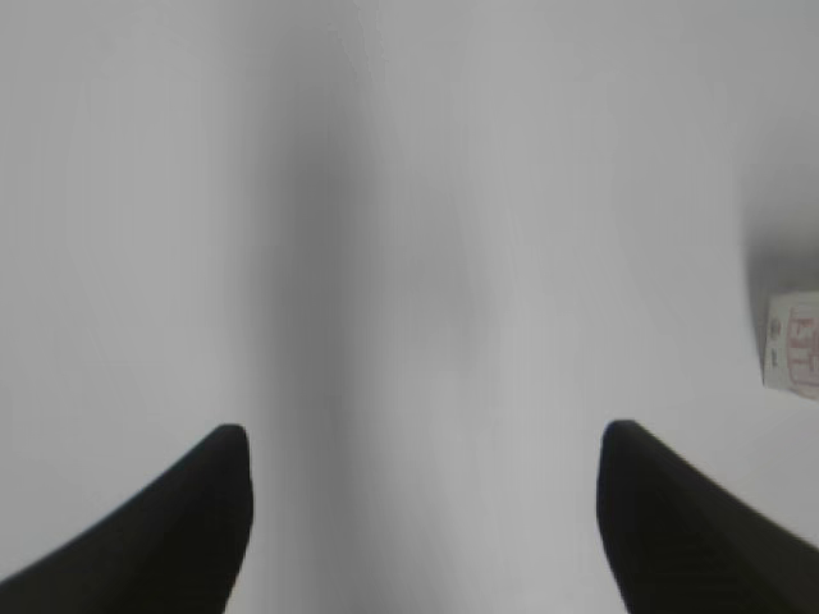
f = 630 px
Along the gripper's pointing direction, the bottle lies ahead of the fingertips by 17.8 cm.
Taken left-right from the claw, the bottle is located 18.0 cm right.
